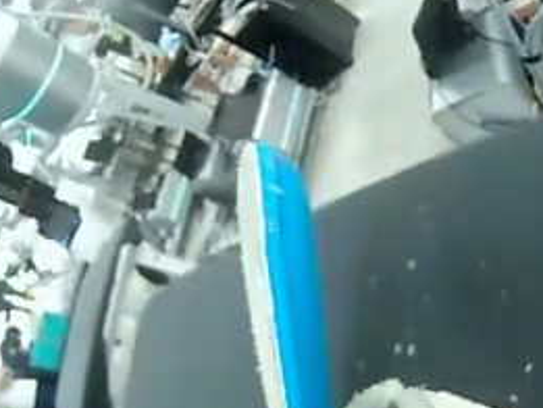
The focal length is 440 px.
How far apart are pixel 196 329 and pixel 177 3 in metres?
1.98

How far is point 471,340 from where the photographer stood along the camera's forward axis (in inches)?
6.50

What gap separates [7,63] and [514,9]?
1.18 meters

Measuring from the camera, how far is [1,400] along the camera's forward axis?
3.23 meters

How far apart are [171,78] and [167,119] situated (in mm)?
302

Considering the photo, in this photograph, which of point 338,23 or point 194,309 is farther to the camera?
point 338,23

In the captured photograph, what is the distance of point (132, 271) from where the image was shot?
50.99 inches

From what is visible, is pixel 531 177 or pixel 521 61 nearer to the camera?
pixel 531 177

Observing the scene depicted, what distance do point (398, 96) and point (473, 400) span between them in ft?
5.44

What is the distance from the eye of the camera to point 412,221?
229 millimetres

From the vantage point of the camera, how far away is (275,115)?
2007mm

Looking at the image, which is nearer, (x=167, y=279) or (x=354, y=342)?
(x=354, y=342)

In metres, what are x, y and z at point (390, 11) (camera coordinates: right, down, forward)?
(0.562, -1.017, 2.054)

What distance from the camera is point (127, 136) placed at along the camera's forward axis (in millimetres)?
3731

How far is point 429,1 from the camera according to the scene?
2.711 feet

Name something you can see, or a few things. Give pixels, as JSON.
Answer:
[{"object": "insole", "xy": [275, 298]}]

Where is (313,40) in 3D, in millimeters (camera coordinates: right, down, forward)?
(180, -802, 2031)

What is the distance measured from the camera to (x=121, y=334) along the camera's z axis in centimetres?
121.8
